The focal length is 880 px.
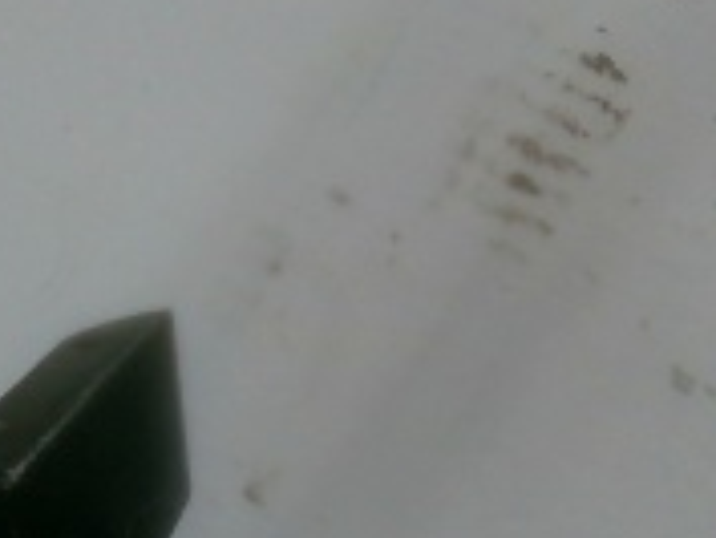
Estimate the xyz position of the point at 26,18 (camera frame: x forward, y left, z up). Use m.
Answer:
(0.321, 0.116, 0.088)

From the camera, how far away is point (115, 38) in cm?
31.4

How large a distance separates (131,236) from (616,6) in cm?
17.8

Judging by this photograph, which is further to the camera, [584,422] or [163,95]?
[163,95]

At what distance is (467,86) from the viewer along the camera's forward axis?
0.289 meters

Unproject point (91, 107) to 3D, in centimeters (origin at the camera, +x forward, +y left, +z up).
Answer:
(31.3, 9.2, 5.5)

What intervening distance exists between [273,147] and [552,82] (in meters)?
0.094

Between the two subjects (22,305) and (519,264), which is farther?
(22,305)

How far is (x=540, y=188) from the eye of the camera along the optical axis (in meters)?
0.281

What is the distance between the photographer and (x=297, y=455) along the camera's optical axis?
287mm

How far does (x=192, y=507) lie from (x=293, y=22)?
0.545 feet

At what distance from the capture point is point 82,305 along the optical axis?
30.7 cm

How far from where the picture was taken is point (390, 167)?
11.45 inches

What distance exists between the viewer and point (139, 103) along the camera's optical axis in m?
0.310

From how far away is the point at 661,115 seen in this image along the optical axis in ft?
0.904

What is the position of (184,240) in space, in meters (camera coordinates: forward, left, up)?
(0.302, 0.058, 0.009)

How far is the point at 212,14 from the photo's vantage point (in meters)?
0.308

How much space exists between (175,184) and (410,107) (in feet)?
0.275

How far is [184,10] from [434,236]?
117 mm

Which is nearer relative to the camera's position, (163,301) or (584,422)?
(584,422)

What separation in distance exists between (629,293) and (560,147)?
5.1cm
